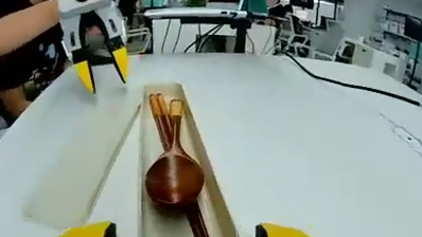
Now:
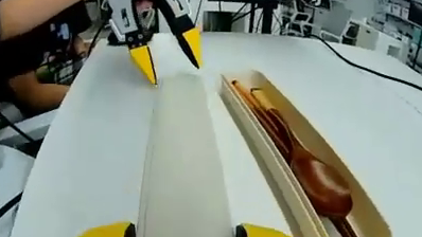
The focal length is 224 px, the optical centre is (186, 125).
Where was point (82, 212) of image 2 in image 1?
[5, 183]
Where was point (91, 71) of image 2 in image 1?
[54, 87]
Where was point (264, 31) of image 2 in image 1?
[237, 50]
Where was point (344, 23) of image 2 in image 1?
[337, 43]
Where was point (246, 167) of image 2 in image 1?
[129, 165]
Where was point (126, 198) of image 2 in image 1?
[33, 177]
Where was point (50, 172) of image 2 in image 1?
out of view
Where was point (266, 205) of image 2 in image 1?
[128, 196]
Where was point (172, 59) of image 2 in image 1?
hidden
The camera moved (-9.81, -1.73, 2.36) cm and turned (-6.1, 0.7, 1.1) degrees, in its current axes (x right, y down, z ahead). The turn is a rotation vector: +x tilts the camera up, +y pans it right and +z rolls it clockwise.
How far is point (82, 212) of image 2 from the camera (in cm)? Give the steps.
Same point in image 1: (5, 183)
Lens distortion: too large to triangulate
Depth by eye ~ 13.0 cm
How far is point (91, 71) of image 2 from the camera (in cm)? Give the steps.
Same point in image 1: (54, 87)
Lens distortion: too large to triangulate
Depth by eye ~ 32.5 cm
